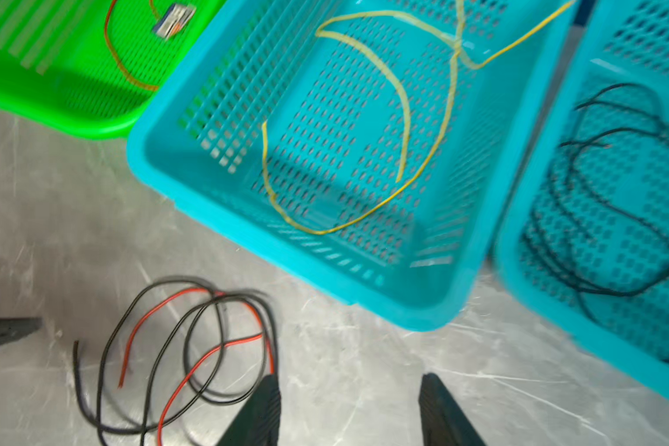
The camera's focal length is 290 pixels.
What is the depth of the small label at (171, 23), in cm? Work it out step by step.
Physical size ≈ 5.5 cm
Opposite edges: (160, 37), (186, 5)
Apparent size = √((186 - 160)² + (37 - 5)²) = 41 px
Depth = focal length · physical size / apparent size = 290 · 5.5 / 41 = 38.9 cm
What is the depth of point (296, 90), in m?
0.348
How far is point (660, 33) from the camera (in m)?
0.311
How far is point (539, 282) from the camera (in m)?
0.285
